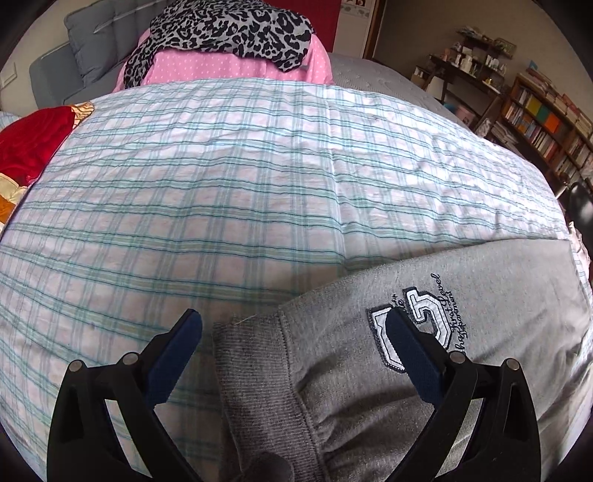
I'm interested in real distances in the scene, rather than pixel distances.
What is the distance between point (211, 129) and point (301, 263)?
0.19m

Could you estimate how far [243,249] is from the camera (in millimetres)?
159

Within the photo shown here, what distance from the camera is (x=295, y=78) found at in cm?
56.7

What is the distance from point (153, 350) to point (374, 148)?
0.29 m

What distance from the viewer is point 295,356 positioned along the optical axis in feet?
0.35

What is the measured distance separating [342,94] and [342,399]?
38.1cm

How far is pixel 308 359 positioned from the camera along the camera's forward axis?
10.9 centimetres

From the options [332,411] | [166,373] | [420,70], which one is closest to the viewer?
[166,373]

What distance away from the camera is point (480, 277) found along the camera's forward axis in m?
0.17

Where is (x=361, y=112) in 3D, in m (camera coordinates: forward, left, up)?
(0.287, -0.102, 0.195)

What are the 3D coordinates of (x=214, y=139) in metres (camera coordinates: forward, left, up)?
(0.227, 0.089, 0.118)

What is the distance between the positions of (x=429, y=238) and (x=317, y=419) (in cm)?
18.5

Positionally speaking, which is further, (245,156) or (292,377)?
(245,156)

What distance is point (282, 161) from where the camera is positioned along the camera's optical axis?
223 millimetres

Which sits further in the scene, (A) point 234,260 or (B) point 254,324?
(A) point 234,260

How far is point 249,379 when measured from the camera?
0.09 meters

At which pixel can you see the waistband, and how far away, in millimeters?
(255, 374), 95 millimeters

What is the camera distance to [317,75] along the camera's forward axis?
0.56 meters
